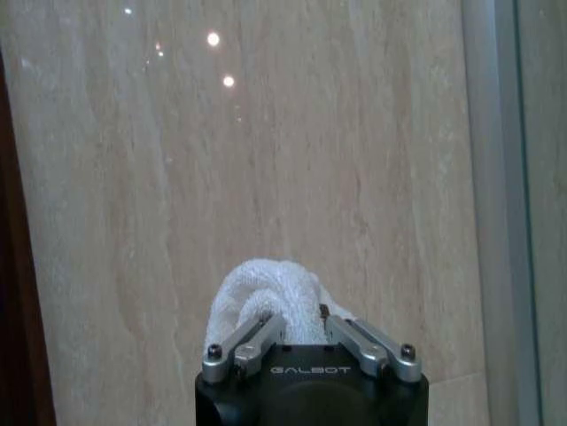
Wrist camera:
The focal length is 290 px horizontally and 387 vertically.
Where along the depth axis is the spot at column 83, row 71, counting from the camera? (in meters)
The camera is 0.286 meters from the spot at column 83, row 71.
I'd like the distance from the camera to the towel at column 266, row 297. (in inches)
Maybe 6.8 inches.
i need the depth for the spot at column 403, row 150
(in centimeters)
Somewhere near 31.2 centimeters.
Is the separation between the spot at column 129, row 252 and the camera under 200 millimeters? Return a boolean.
false
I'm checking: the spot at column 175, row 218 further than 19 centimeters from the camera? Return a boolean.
true
